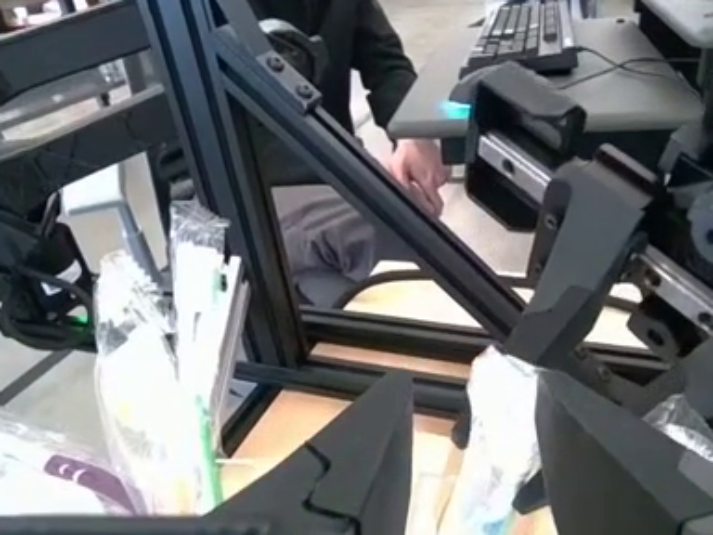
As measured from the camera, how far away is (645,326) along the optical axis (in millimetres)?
187

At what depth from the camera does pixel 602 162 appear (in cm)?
17.6

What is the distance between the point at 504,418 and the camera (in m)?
0.148

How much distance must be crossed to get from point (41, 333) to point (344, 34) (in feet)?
2.665

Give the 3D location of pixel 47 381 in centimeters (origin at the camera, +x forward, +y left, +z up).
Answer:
(182.5, 88.8, -33.3)

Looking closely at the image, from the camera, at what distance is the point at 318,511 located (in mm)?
58

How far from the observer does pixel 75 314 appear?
53.8cm

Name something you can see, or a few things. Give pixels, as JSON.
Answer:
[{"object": "person", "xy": [353, 67]}]

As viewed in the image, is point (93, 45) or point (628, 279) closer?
point (628, 279)

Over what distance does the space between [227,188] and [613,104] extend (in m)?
0.491

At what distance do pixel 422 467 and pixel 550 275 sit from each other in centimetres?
21.7

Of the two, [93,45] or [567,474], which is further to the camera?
[93,45]

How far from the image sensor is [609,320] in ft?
1.412

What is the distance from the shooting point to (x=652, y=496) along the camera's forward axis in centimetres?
5.9

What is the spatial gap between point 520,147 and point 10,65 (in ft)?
1.340

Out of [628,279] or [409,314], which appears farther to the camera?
[409,314]

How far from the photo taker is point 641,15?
90.6cm

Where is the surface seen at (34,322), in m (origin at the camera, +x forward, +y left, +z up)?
(0.528, 0.266, -0.046)
